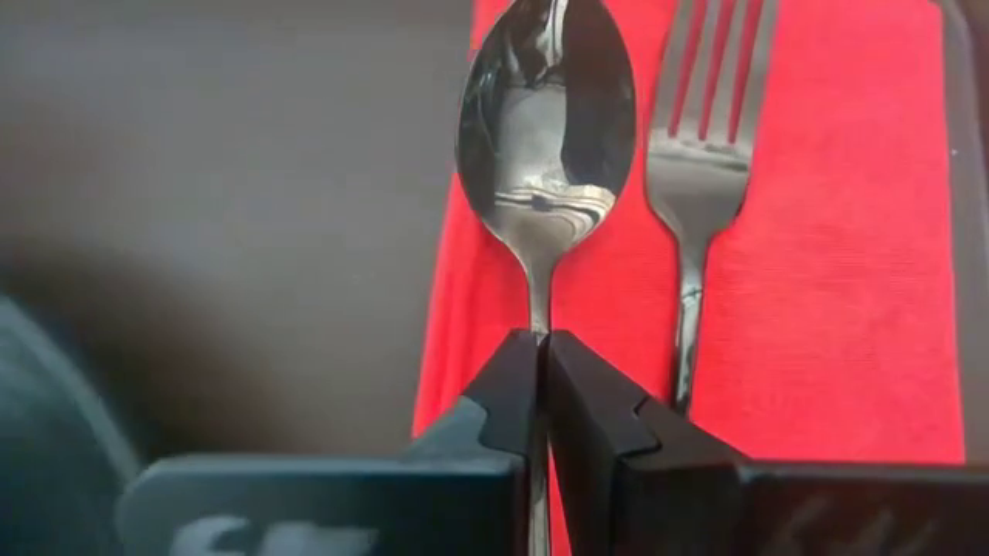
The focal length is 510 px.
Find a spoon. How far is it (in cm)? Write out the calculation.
Location: (547, 105)
Edges: (458, 168), (629, 168)
Apparent size = 629 - 458 = 171 px
Physical size: about 3.8 cm
Depth = focal length * physical size / apparent size = 510 * 3.8 / 171 = 11.3 cm
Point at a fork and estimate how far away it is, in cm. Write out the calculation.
Location: (719, 40)
Edges: (648, 193), (739, 209)
Apparent size = sqrt((739 - 648)^2 + (209 - 193)^2) = 92 px
Physical size: about 2.3 cm
Depth = focal length * physical size / apparent size = 510 * 2.3 / 92 = 12.8 cm
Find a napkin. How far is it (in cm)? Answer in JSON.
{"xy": [825, 385], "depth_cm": 12.0}
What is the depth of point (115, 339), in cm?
13.9
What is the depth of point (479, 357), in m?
0.13
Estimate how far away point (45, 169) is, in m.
0.15
